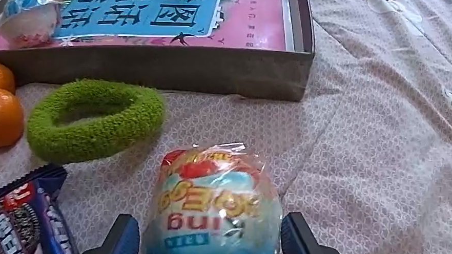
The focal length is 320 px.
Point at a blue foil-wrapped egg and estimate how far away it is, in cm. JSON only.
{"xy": [212, 236], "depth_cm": 9.8}
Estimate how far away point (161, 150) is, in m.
0.17
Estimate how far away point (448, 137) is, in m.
0.17
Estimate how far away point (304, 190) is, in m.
0.15
